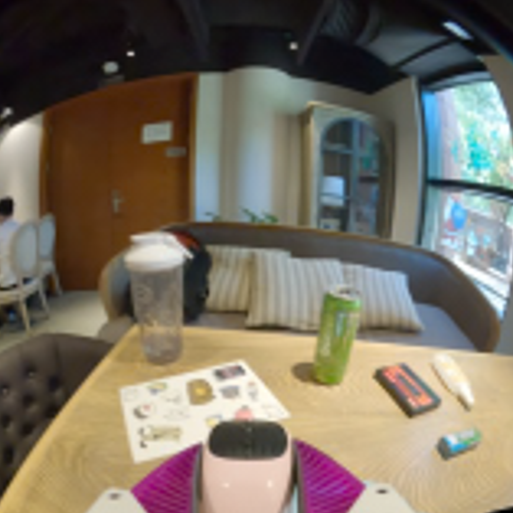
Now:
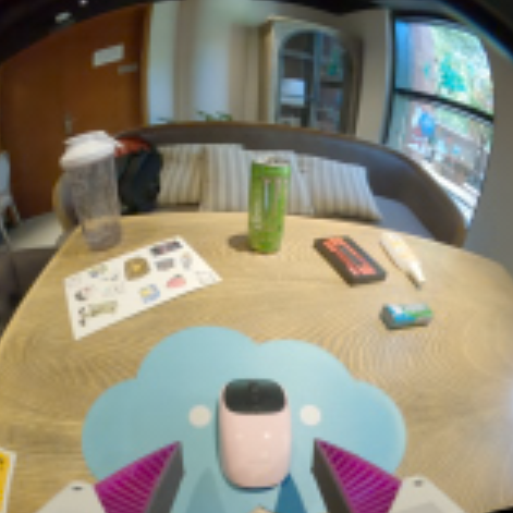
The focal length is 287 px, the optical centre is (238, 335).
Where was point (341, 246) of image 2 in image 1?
[399, 376]
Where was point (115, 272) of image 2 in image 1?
[178, 393]
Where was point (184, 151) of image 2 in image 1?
[233, 254]
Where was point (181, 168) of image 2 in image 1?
[230, 272]
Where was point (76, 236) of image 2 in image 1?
[131, 339]
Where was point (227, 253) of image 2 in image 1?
[292, 383]
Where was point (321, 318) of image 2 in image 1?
[386, 455]
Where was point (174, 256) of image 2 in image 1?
[239, 383]
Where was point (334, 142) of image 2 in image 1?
[376, 247]
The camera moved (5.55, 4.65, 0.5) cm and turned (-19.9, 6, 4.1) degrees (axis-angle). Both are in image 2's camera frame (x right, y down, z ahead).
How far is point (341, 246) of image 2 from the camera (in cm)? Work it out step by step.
Match in image 1: (399, 376)
Lens distortion: too large to triangulate
Depth ≈ 45.6 cm
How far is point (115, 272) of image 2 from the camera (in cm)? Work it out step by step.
Match in image 1: (178, 393)
Lens distortion: too large to triangulate
Depth ≈ 40.7 cm
